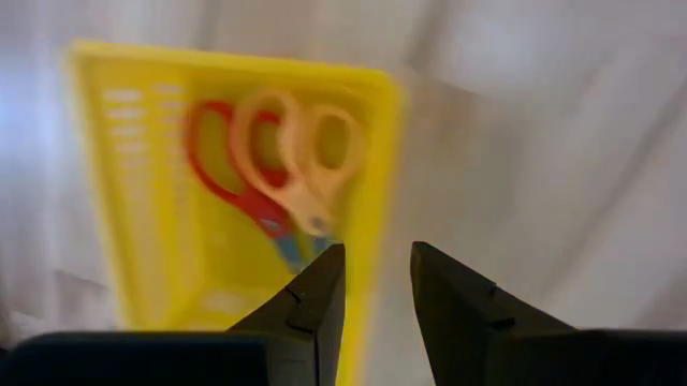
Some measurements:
Query: I need the image direction: is the red scissors at (251,202) up or down from the yellow basket at (199,268) in this shot? Answer in JSON.
Result: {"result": "up"}
Query: is the red scissors at (251,202) on the right or left of the robot hand in this shot? Answer in JSON.
Result: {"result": "left"}
Query: To close up the space between the gripper and the yellow basket at (199,268), which way should the gripper move sideways? Answer in JSON.
Result: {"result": "left"}
